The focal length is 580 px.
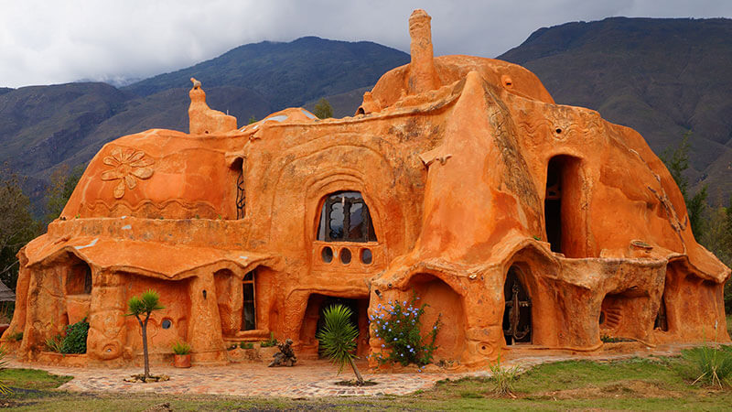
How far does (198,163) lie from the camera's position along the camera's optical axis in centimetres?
1981

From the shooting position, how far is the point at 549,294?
46.8 feet

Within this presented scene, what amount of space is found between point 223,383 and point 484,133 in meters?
8.72

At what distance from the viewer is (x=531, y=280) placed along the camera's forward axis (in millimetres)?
14312

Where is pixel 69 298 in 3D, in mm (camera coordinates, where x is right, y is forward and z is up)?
(-8567, 16734, -2653)

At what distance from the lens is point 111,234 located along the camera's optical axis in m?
16.9

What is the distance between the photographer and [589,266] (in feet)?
45.8

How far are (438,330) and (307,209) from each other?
6477mm

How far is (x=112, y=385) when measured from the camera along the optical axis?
1273 centimetres

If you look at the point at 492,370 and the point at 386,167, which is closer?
the point at 492,370

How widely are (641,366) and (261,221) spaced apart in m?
11.2

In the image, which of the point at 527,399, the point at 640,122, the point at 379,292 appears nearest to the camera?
the point at 527,399

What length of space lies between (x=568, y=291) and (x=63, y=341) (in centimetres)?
1354

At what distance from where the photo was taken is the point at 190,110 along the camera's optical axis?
22938 mm

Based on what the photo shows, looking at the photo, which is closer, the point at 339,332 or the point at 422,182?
the point at 339,332

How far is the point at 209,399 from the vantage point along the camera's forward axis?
34.1 feet

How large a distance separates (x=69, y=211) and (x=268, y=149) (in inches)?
274

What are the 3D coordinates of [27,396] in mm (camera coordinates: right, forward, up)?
(-6021, 10328, -3397)

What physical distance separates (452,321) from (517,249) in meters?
2.23

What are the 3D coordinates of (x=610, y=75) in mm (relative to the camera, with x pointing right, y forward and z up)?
(32998, 78188, 17578)

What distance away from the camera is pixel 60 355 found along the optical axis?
15914 millimetres

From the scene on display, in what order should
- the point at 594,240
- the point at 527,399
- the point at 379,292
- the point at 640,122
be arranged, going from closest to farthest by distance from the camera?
the point at 527,399 → the point at 379,292 → the point at 594,240 → the point at 640,122

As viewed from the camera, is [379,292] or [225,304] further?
[225,304]
